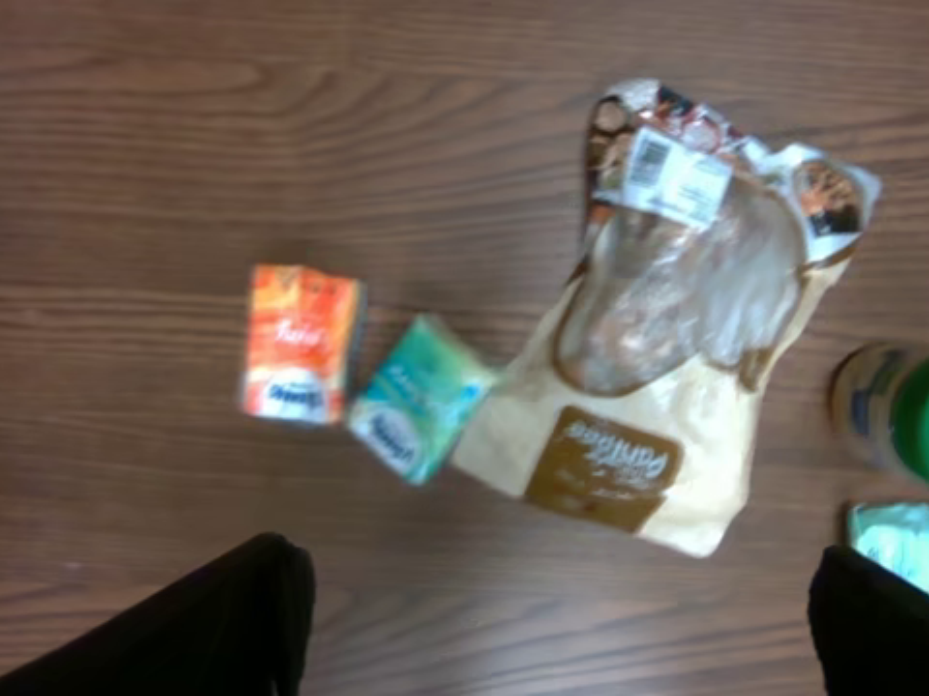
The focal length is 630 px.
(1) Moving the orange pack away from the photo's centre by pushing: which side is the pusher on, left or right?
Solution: right
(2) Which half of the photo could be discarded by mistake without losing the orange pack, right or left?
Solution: right
